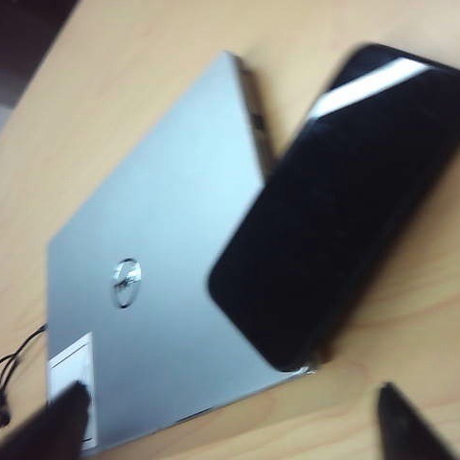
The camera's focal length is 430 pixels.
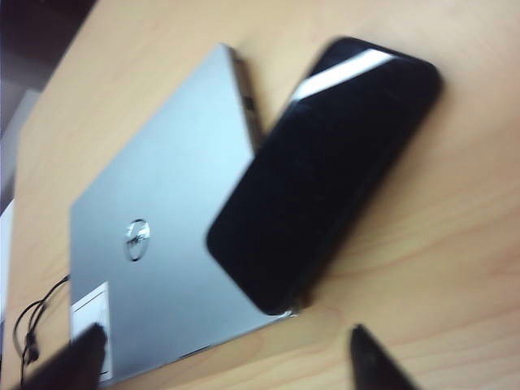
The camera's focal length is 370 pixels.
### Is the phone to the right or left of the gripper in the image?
Right

